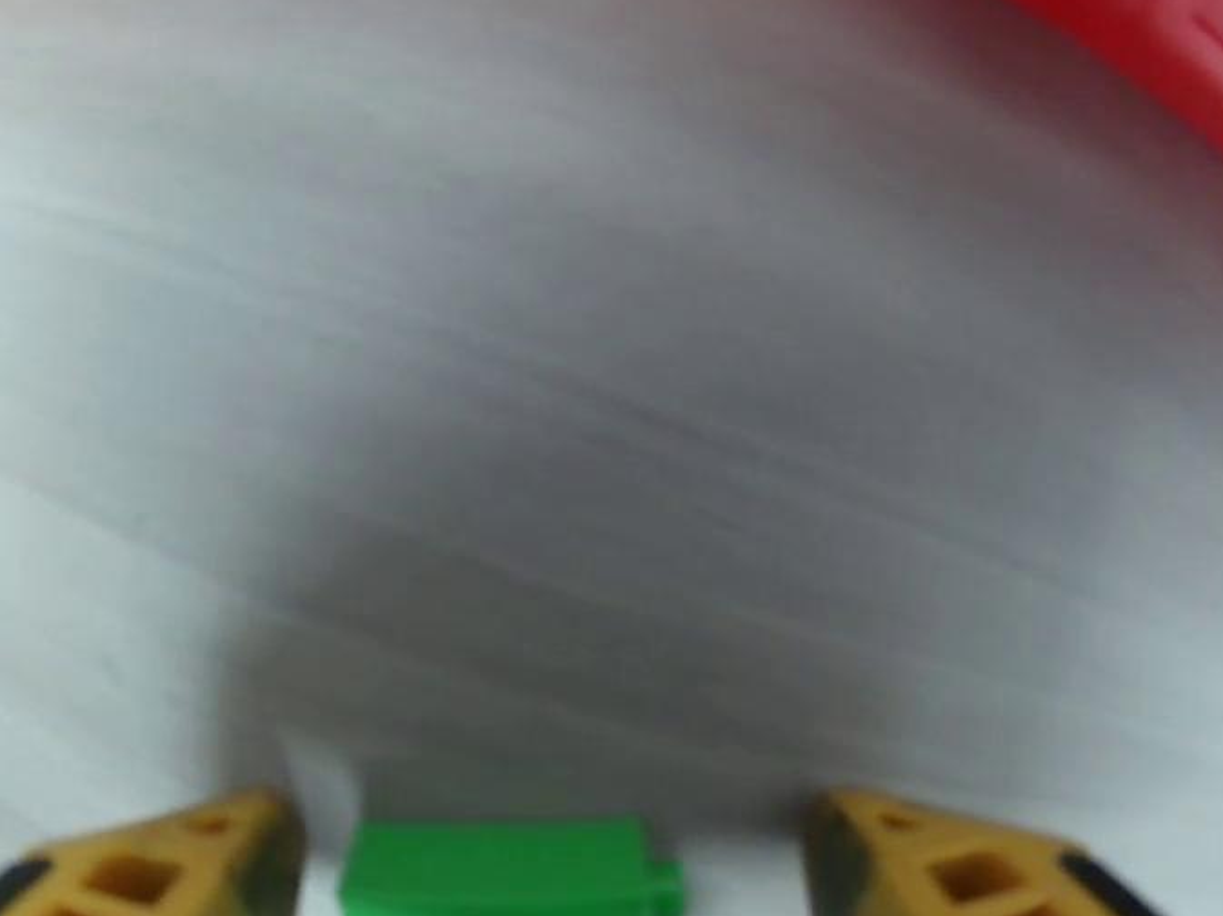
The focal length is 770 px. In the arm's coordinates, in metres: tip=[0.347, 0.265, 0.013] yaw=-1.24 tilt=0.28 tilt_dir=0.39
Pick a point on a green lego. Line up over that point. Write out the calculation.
Green lego: pixel (495, 904)
Spot straight below the gripper: (580, 836)
Error right in the picture ≈ -0.010 m
Error up in the picture ≈ -0.001 m
Picture right, in the arm's axes = (cos(yaw), sin(yaw)) = (cos(-1.24), sin(-1.24)) = (0.325, -0.946)
Picture up, in the arm's axes = (-sin(yaw), cos(yaw)) = (0.946, 0.325)
Move = error right × picture right + error up × picture up = -0.010 × (0.325, -0.946) + (-0.001) × (0.946, 0.325) = (-0.004, 0.009) m
Goal = tip + move = (0.347, 0.265) + (-0.004, 0.009) = (0.343, 0.274) m
Length of the move = √((-0.004)² + 0.009²) = 0.010 m
Lined up before the move (within 0.02 m)? 0.010 < 0.02, so yes
